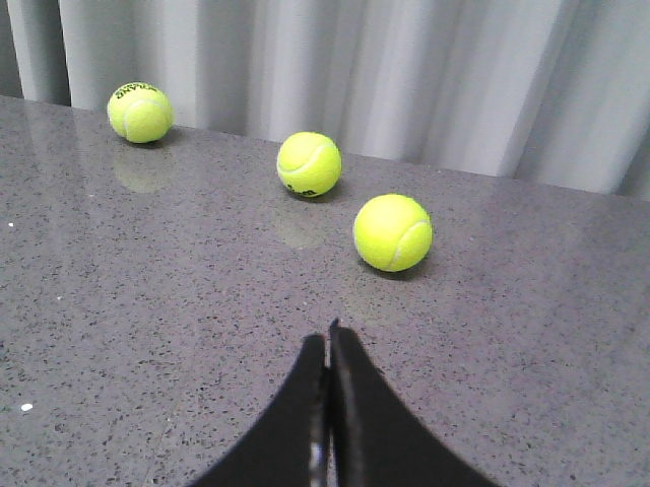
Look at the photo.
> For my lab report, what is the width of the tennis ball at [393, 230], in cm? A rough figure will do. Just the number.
7
